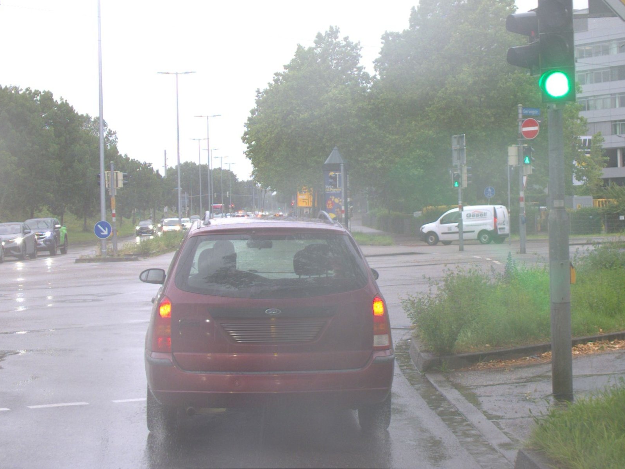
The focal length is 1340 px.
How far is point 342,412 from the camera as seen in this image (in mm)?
8162

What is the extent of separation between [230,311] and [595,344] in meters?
6.27

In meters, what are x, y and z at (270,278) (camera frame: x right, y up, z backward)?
(-0.26, -0.27, -8.18)

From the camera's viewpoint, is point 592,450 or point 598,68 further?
point 598,68

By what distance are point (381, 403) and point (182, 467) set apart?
1264mm

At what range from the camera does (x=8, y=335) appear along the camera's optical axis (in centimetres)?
1675

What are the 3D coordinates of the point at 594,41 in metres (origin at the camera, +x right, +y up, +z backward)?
(2.18, 1.48, -10.40)

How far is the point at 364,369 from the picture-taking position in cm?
823

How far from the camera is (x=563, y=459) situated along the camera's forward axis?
7.15 m

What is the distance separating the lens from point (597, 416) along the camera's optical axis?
7.56m

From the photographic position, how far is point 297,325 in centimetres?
816

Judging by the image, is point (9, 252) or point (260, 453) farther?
point (9, 252)

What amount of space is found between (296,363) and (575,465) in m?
1.91

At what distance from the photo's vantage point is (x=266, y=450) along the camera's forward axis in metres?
8.21

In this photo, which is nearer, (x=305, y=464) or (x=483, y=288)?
(x=305, y=464)

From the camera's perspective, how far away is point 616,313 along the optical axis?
566 inches

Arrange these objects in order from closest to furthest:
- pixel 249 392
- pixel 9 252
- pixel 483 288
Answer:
pixel 249 392 → pixel 483 288 → pixel 9 252

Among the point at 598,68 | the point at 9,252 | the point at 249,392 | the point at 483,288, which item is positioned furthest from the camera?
the point at 9,252

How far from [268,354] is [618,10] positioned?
4.16 m

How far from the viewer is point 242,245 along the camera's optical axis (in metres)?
8.17

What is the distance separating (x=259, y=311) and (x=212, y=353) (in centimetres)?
38

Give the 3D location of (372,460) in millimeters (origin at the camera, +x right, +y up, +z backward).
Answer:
(359, -1353, -8083)

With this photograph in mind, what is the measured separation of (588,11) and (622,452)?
451 cm
